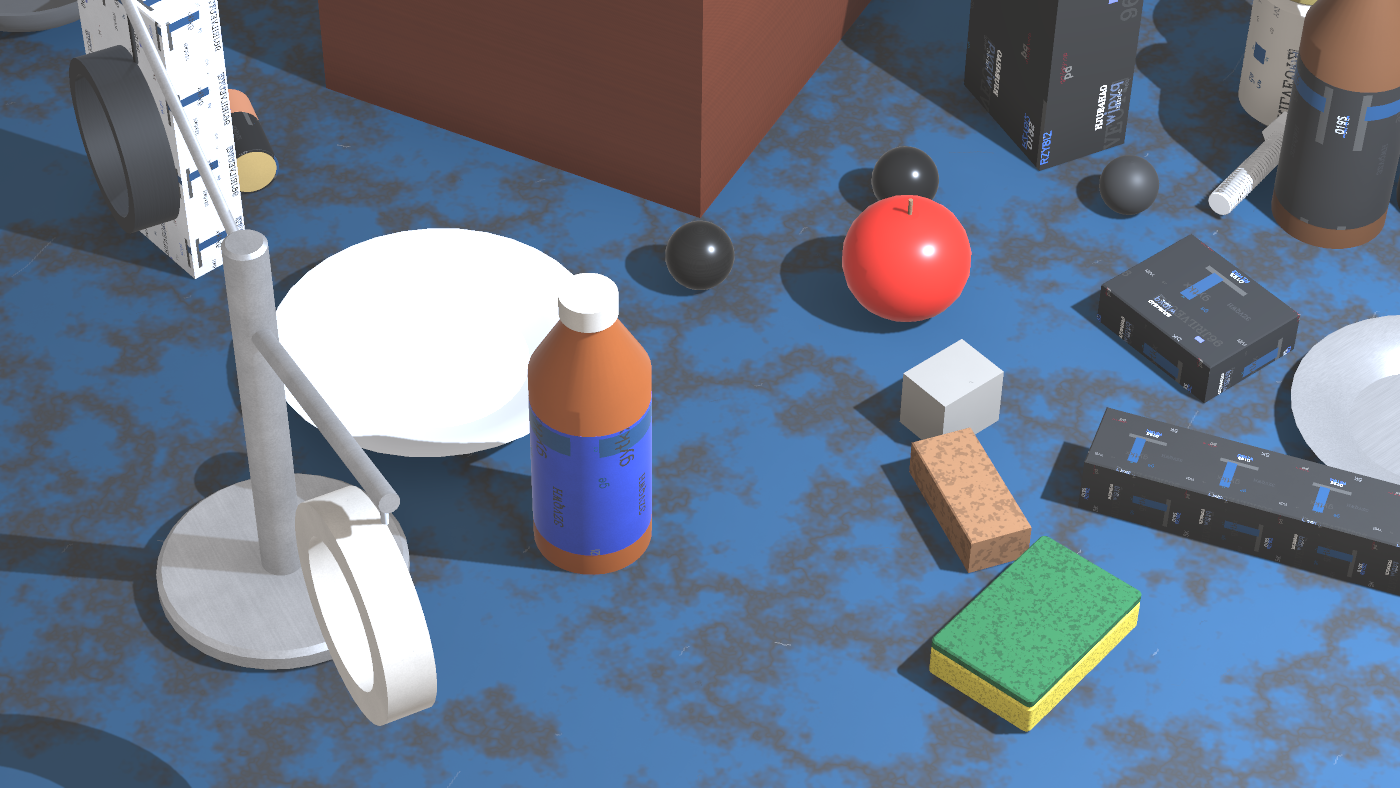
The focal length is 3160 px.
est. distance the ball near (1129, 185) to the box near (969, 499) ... 0.3 metres
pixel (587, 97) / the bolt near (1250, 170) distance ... 0.4 metres
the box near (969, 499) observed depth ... 1.7 metres
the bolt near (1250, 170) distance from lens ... 1.9 metres
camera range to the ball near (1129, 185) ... 1.9 metres
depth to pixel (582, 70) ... 1.8 metres
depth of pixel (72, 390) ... 1.8 metres
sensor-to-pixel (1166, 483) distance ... 1.7 metres
